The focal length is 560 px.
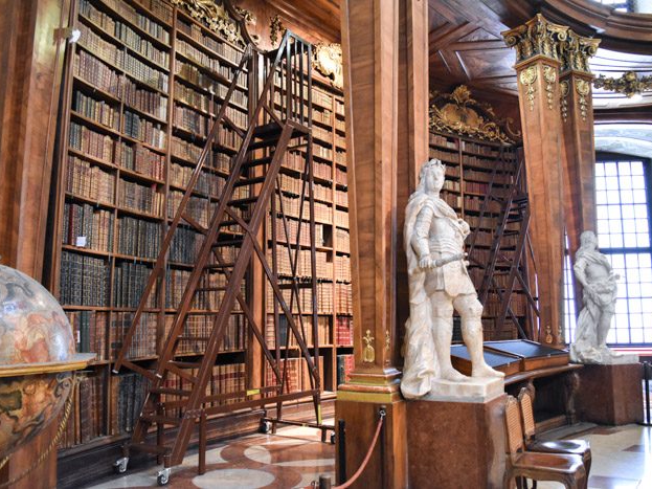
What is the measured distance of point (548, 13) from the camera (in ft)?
25.1

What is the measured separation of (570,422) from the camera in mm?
6200

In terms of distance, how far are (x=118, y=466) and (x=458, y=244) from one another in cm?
300

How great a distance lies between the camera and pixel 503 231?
33.9 ft

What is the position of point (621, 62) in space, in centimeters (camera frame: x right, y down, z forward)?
(518, -320, 994)

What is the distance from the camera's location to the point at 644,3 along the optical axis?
11154 millimetres

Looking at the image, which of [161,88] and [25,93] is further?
[161,88]

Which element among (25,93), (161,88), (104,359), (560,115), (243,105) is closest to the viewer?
(25,93)

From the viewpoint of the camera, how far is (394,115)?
3.95 metres

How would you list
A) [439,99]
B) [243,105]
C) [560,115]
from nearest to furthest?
[243,105], [560,115], [439,99]

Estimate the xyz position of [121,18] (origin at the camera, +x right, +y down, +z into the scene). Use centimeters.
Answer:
(-187, -207, 508)

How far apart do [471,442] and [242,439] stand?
9.32 feet

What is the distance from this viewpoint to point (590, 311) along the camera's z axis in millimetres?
6655

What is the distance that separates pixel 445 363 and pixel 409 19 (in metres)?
2.60

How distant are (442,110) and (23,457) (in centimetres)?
889

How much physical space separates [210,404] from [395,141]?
338 cm

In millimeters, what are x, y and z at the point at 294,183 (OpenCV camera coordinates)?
(-401, -774, 7138)

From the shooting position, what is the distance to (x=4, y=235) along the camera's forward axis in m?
3.06

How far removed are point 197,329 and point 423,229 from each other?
2.83 meters

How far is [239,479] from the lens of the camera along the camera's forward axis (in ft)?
13.2

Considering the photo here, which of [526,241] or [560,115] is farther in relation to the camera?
[526,241]

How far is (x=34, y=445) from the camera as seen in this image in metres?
3.06
